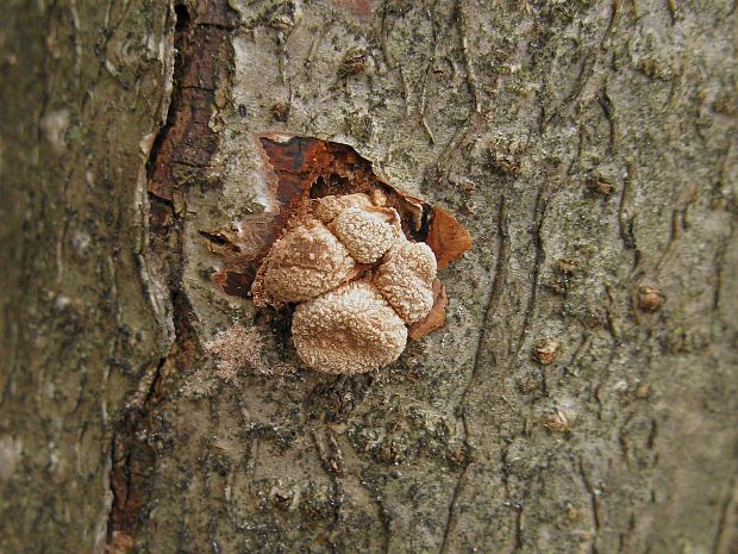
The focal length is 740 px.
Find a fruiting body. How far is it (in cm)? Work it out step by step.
Position in the image: (349, 284)
Edges: (330, 195), (368, 369)
Apparent span = √((368 - 330)² + (369 - 195)²) = 178 px
True span ≈ 1.7 cm
Distance = focal length · true span / apparent span = 740 · 1.7 / 178 = 7.1 cm
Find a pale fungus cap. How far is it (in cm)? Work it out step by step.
Position in the image: (348, 330)
Edges: (292, 331), (406, 329)
Apparent span = √((406 - 292)² + (331 - 329)²) = 114 px
True span ≈ 1.1 cm
Distance = focal length · true span / apparent span = 740 · 1.1 / 114 = 7.1 cm
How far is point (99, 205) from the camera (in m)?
0.07
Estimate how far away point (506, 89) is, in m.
0.07
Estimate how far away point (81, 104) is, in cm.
6.5
